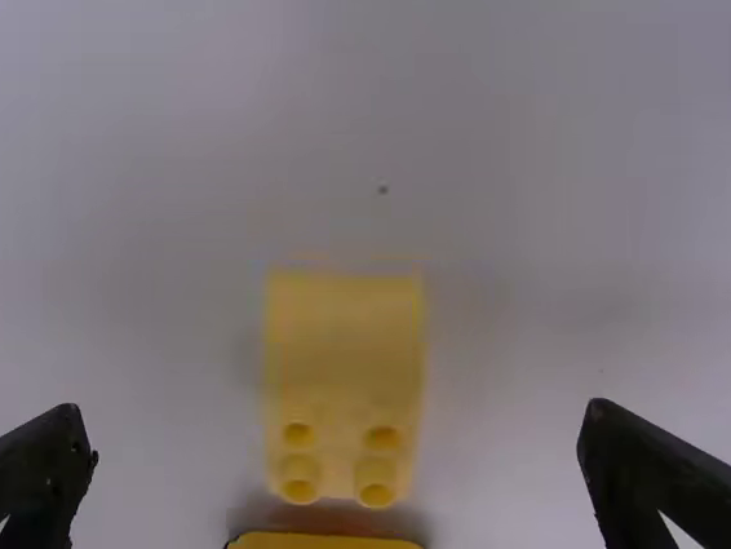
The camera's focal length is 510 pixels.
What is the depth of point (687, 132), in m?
0.091
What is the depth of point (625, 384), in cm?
11.7
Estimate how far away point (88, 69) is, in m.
0.091
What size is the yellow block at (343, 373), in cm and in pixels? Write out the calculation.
Physical size ≈ 4.7 cm
Opposite edges: (339, 498), (347, 276)
Size in the image = sqrt((347 - 339)^2 + (498 - 276)^2) = 222 px
